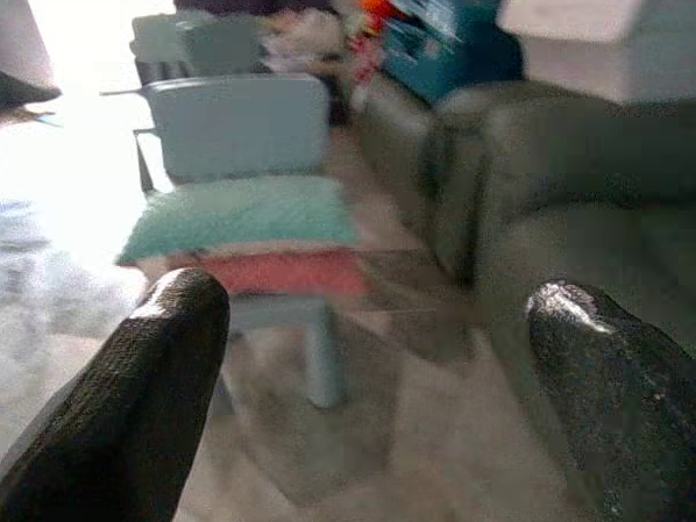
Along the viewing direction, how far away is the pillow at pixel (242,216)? 0.899 meters.
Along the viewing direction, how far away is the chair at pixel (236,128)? 0.999 meters.
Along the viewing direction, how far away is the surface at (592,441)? 0.078 meters.
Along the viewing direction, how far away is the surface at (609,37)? 0.878 meters.
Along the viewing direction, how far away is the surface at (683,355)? 0.068 meters.
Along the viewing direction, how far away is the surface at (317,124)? 1.015 meters.
